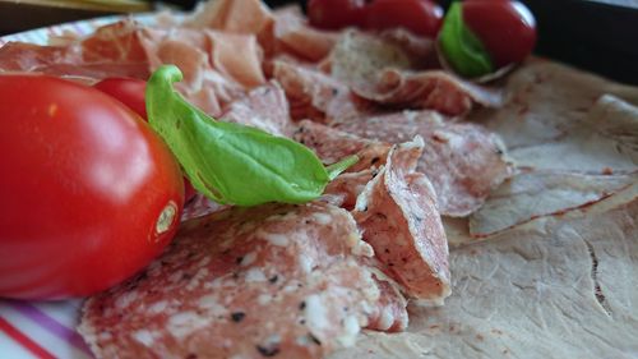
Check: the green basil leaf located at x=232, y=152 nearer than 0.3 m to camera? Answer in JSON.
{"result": true}
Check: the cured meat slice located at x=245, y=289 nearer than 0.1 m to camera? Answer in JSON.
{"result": false}
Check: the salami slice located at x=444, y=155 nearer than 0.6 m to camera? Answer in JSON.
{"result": true}
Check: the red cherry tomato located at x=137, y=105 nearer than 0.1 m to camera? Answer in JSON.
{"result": false}
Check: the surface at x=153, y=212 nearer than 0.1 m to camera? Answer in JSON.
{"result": false}
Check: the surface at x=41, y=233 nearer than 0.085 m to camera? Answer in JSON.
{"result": false}
